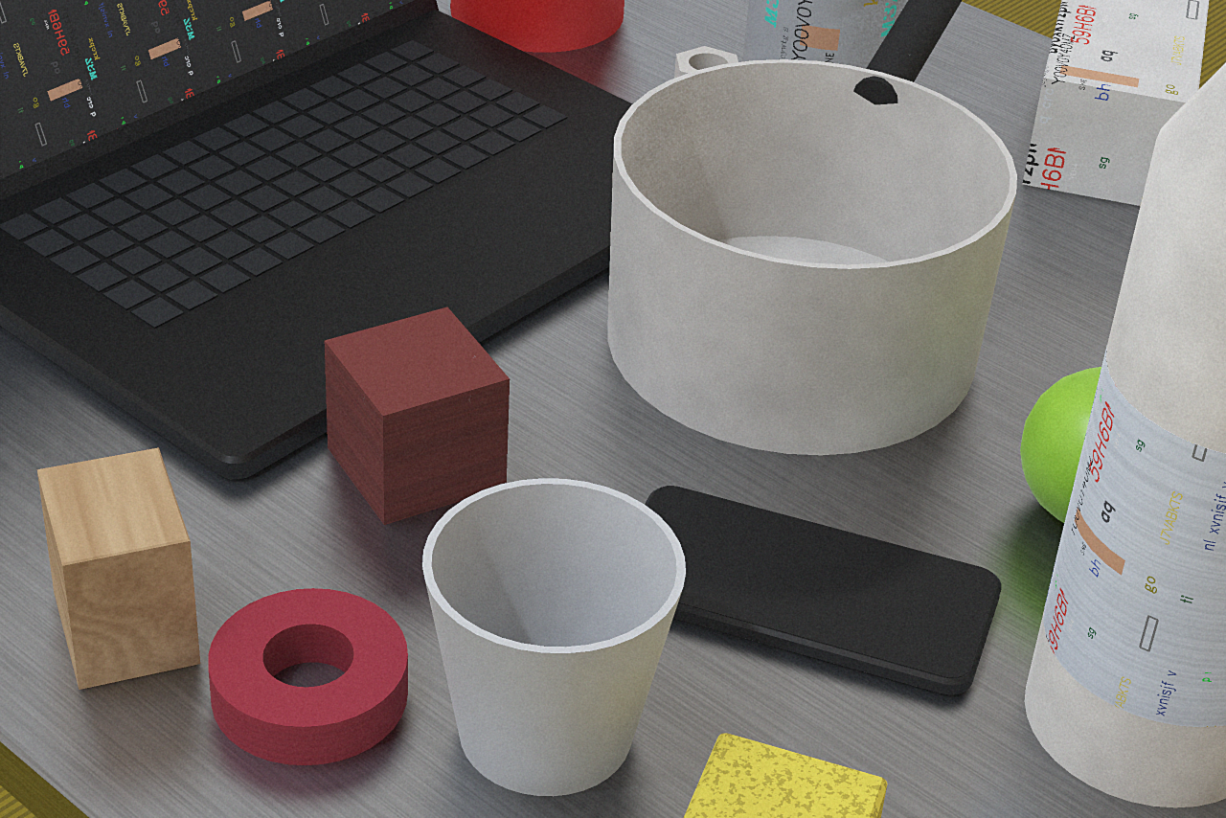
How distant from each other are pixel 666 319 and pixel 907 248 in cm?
16.7

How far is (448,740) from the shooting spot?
0.76 metres

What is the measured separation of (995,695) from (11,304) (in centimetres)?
45.1

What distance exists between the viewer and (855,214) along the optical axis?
1.01 metres

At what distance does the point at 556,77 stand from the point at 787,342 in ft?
1.02

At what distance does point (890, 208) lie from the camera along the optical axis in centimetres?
100.1

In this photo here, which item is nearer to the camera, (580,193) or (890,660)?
(890,660)

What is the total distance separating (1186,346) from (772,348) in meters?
0.24

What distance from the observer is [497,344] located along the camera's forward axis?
37.48 inches

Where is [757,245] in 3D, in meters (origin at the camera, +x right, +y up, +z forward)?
(0.068, 0.077, 1.020)

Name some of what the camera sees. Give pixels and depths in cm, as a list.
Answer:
- cube [417, 414]: 82.7 cm
- pot [812, 201]: 101.5 cm

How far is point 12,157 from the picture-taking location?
1002 millimetres

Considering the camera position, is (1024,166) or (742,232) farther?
(1024,166)

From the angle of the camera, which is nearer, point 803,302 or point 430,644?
point 430,644

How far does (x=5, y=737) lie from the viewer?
2.464 ft

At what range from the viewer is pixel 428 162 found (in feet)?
3.44

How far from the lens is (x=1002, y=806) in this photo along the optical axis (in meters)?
0.75

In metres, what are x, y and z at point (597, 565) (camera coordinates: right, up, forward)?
(-0.006, -0.055, 0.762)
